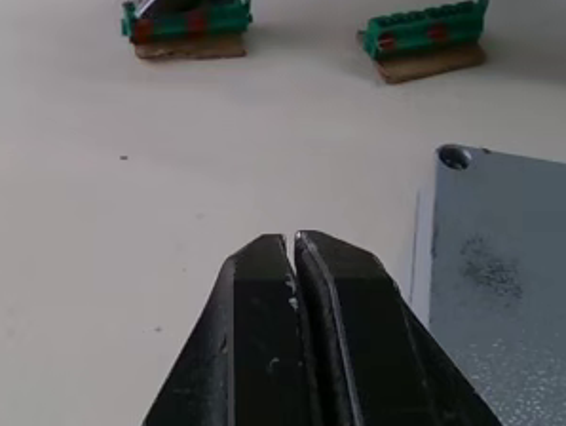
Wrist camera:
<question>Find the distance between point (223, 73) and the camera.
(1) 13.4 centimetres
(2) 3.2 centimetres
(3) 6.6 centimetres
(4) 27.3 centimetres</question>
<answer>(4) 27.3 centimetres</answer>
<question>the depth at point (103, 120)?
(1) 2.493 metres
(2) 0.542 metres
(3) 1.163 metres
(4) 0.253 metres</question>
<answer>(4) 0.253 metres</answer>
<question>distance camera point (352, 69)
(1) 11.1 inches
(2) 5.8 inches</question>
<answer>(1) 11.1 inches</answer>
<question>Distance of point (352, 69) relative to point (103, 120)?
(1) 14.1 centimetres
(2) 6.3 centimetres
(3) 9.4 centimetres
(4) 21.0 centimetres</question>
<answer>(3) 9.4 centimetres</answer>
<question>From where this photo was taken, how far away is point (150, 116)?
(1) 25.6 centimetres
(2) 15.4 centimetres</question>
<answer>(1) 25.6 centimetres</answer>
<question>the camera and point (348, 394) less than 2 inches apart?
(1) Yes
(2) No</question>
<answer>(2) No</answer>
